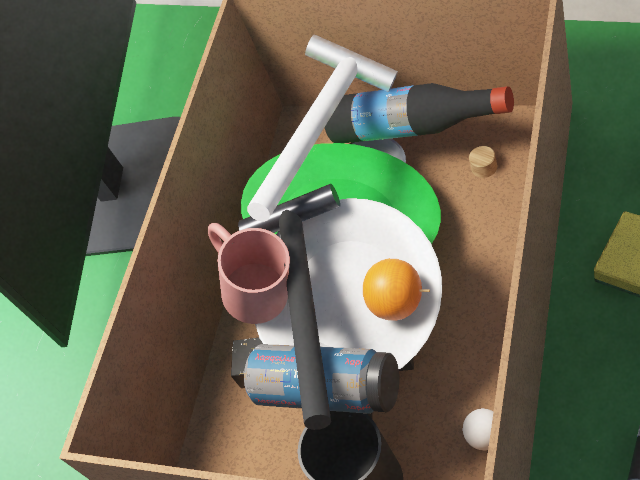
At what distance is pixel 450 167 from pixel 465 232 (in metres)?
0.10

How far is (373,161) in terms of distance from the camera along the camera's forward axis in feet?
4.01

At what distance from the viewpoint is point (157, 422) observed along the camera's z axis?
1.07 meters

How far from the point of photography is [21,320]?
4.269ft

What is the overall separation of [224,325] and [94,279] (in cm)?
21.4

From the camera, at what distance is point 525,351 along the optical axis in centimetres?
94.3

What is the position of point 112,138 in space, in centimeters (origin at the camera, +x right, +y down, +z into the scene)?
(-30.0, -14.7, 142.2)

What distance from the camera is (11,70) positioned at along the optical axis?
1109 mm

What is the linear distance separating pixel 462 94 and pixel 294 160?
9.26 inches

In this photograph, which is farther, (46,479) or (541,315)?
(46,479)

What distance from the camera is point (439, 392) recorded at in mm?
1082

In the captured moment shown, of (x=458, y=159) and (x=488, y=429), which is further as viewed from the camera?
(x=458, y=159)

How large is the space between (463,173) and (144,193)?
43.7cm

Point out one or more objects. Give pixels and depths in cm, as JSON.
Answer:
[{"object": "mug", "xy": [251, 270], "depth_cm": 106.2}, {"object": "cylinder", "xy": [483, 161], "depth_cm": 120.0}]

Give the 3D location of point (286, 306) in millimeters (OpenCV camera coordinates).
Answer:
(-36, 72, 1059)

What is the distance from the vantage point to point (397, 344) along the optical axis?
1.01 m

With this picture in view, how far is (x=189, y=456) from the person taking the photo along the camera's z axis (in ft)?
3.69

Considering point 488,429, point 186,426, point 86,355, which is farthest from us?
point 86,355
